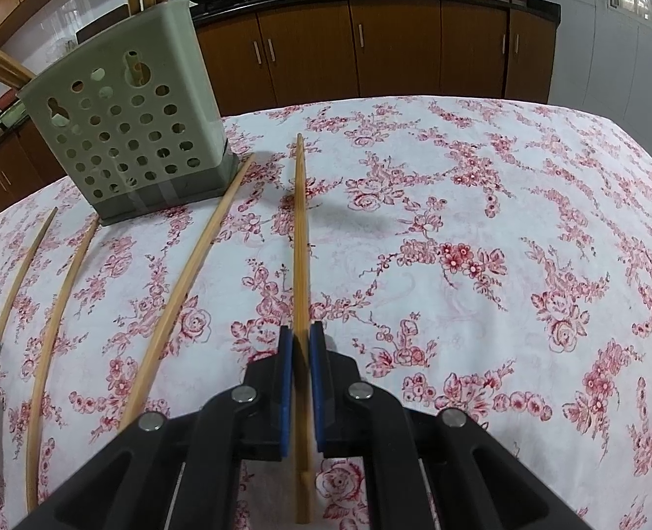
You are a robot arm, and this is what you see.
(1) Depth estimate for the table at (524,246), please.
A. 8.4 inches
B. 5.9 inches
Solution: B
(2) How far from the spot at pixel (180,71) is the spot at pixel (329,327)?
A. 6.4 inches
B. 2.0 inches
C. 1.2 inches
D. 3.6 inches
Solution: A
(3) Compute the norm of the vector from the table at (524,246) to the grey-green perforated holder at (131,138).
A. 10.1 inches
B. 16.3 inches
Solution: A
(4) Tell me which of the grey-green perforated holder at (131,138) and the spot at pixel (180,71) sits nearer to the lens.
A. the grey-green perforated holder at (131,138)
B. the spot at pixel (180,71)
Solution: B
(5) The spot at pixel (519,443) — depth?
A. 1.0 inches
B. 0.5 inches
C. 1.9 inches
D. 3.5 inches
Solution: D
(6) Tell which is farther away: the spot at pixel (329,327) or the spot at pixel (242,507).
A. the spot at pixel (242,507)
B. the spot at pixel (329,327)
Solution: B
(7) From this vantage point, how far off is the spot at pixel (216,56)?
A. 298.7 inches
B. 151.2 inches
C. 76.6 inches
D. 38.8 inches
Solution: D
